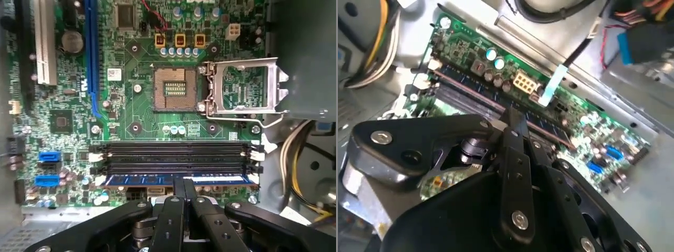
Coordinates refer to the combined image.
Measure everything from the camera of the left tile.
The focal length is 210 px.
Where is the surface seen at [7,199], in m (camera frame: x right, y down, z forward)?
(-0.154, 0.068, 0.197)

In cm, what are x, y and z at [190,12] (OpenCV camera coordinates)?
(2.1, -10.9, 19.3)

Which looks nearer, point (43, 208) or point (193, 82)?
point (193, 82)

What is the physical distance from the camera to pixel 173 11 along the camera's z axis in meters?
0.19

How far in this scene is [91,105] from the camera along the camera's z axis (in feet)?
0.66

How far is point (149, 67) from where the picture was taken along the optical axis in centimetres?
19.8

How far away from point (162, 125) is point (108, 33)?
0.329 ft

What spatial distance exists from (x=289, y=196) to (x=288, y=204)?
0.01 metres

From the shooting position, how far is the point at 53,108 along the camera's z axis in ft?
0.66

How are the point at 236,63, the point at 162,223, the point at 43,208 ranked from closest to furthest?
1. the point at 162,223
2. the point at 236,63
3. the point at 43,208

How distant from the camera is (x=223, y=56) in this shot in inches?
7.78

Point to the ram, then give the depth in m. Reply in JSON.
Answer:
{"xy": [136, 180], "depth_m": 0.193}

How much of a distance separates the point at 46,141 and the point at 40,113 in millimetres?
28

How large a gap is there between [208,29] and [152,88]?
0.250 ft

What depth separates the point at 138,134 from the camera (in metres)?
0.20

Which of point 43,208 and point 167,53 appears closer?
point 167,53

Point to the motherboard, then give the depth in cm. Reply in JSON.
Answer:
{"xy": [131, 113], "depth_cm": 20.2}

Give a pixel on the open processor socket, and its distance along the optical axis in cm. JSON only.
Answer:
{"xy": [174, 88], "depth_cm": 19.9}

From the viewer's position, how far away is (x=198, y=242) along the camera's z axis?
3.31 inches

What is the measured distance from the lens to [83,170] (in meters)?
0.21
